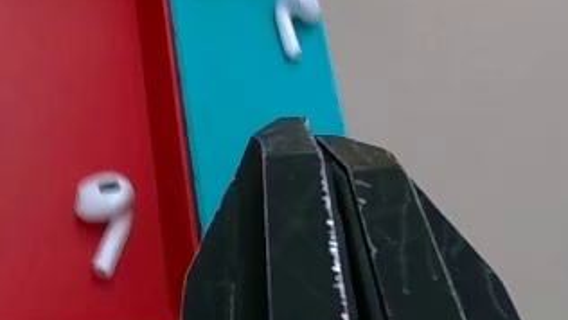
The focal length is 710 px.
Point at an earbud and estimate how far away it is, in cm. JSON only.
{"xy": [103, 198], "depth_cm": 21.0}
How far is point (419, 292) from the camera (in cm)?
6.3
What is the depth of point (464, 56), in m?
0.301
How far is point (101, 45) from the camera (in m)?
0.240
